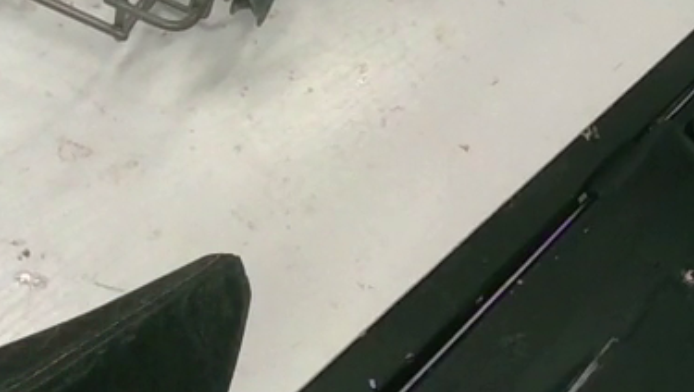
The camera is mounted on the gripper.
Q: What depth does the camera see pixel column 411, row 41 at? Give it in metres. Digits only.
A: 0.459
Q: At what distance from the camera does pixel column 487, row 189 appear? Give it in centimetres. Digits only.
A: 44.2
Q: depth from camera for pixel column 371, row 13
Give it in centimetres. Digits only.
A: 45.6
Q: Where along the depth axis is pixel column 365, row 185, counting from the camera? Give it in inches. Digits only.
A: 16.5
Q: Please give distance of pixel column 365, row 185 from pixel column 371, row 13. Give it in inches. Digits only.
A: 4.1
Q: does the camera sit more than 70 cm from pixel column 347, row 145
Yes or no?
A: No
